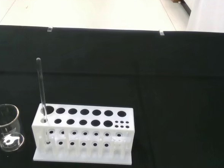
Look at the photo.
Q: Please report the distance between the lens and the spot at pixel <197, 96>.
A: Somewhere near 75.6 centimetres.
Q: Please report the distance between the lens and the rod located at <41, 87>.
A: Somewhere near 47.4 centimetres.
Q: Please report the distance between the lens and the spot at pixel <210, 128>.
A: Somewhere near 65.6 centimetres.
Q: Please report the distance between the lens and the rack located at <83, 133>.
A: Somewhere near 53.2 centimetres.
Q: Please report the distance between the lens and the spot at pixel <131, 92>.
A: Somewhere near 74.9 centimetres.
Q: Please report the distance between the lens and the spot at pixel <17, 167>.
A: Somewhere near 52.6 centimetres.
